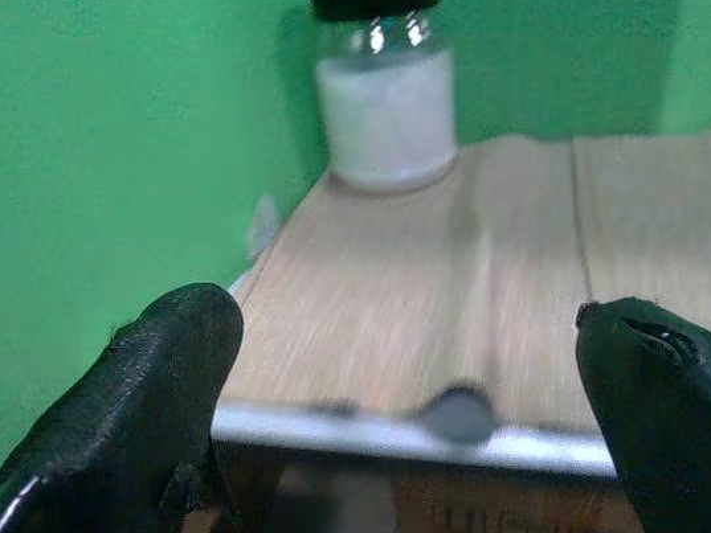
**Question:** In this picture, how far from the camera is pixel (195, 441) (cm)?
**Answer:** 8.1

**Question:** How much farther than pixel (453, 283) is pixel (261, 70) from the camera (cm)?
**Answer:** 5.2

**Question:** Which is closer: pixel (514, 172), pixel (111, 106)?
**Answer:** pixel (111, 106)

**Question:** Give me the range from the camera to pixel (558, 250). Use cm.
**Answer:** 34.7

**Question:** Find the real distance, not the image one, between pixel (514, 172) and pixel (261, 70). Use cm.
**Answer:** 21.7

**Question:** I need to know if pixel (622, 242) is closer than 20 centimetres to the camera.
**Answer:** no

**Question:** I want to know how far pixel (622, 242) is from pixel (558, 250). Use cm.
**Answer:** 4.2

